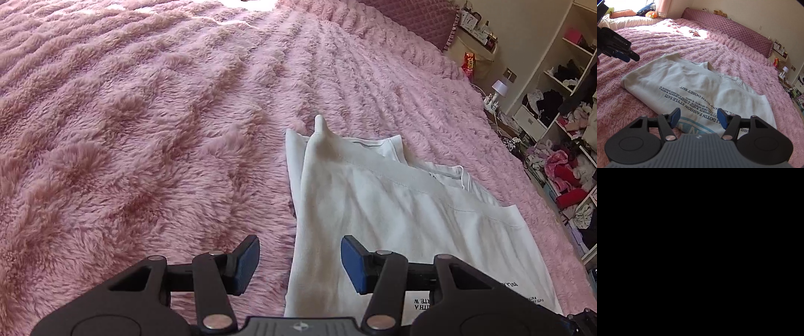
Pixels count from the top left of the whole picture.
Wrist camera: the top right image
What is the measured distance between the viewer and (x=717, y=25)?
1637mm

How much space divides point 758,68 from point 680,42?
2.817ft

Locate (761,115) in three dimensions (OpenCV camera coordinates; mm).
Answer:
(215, 98, 274)

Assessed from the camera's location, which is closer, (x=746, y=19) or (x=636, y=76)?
(x=636, y=76)

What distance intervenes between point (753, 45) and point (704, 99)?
6.021 ft

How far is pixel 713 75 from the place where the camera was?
1.269ft

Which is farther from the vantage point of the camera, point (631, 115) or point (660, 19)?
point (660, 19)

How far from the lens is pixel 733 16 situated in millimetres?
1631

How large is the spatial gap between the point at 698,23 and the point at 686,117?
199.9 centimetres

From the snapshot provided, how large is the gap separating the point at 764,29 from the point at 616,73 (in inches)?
96.01

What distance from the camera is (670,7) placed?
1270 millimetres

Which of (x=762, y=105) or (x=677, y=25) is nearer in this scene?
(x=762, y=105)

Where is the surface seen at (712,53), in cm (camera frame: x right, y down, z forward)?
(10.0, -24.7, 68.4)

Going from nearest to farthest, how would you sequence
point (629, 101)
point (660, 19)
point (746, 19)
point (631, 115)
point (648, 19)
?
point (631, 115)
point (629, 101)
point (648, 19)
point (660, 19)
point (746, 19)

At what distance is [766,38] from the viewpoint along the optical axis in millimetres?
1436

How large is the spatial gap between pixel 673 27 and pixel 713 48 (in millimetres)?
852

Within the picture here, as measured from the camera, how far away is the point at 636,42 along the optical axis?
1.452ft

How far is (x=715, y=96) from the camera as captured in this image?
0.944 ft

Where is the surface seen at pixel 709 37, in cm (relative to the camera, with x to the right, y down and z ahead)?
(16.5, -76.1, 134.8)

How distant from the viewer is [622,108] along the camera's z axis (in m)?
0.159

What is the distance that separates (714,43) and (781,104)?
40.73 inches

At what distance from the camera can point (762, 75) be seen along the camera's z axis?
76.0 cm

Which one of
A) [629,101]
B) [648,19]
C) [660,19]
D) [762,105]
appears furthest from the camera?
[660,19]
